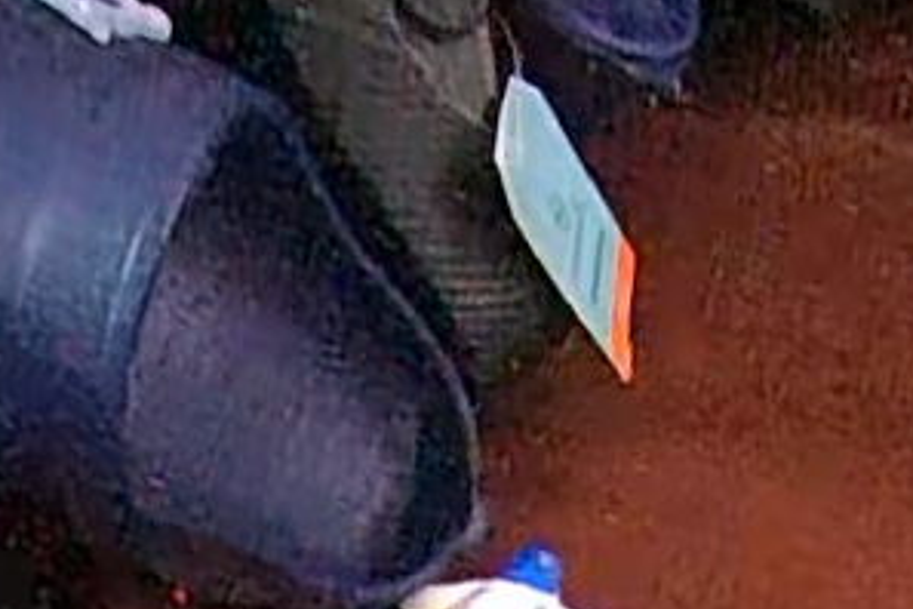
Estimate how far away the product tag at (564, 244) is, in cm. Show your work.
Endpoints: (513, 72), (628, 381)
Real size ≈ 8.9 cm
Size in pixels = √((628 - 513)² + (381 - 72)²) = 330 px
Focal length ≈ 1760 px
Depth = focal length × real size / size in pixels = 1760 × 8.9 / 330 = 47.5 cm
